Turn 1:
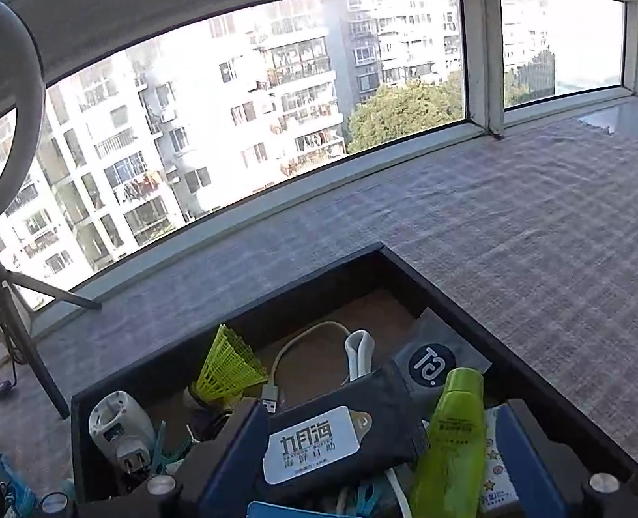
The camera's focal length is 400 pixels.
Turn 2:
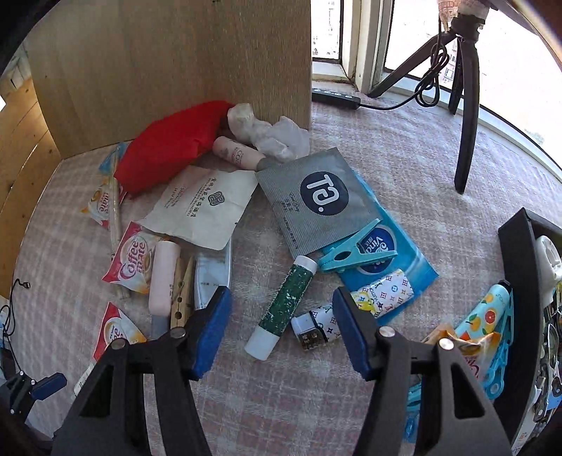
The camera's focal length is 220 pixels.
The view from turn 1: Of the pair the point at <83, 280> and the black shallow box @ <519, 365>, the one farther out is the point at <83, 280>.
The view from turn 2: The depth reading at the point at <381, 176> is 17.6 cm.
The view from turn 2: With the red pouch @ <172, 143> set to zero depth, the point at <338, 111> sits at 7.2 cm.
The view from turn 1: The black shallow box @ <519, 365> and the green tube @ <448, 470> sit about 9.1 cm from each other.
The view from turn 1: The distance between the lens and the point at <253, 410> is 10.9 cm.
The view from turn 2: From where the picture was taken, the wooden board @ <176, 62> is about 15.4 cm away.
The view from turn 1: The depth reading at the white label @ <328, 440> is 23.9 cm.
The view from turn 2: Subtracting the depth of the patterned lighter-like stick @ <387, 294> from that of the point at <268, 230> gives 3.9 cm.
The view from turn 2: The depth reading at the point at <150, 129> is 18.9 cm.
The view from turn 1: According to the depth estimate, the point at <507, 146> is 65.4 cm from the camera.
